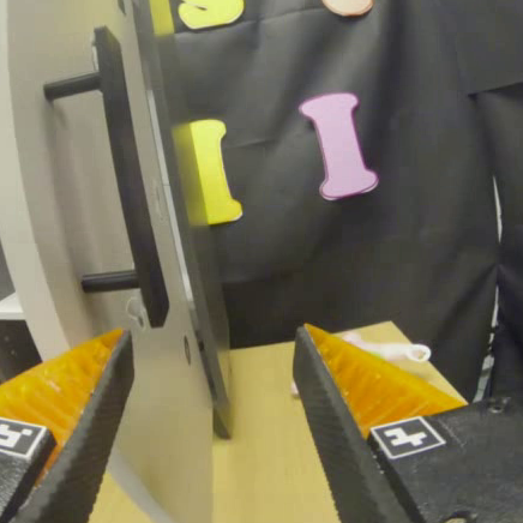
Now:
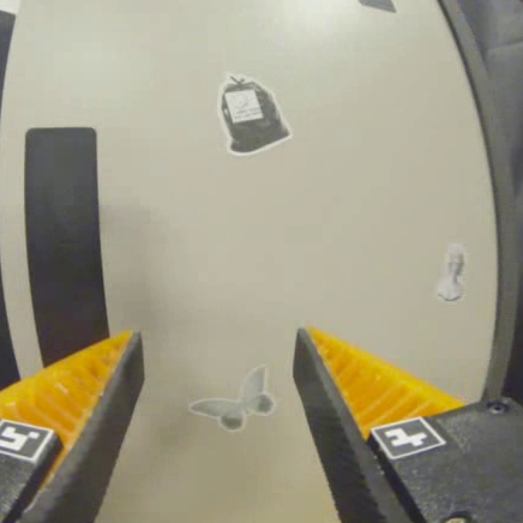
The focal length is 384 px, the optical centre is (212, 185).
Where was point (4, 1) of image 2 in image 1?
out of view
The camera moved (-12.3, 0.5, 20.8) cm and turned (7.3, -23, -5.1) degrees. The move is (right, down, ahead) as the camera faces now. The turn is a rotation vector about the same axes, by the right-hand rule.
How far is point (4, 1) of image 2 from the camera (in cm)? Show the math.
In image 1: out of view, so can't triangulate
Estimated depth: about 147.5 cm
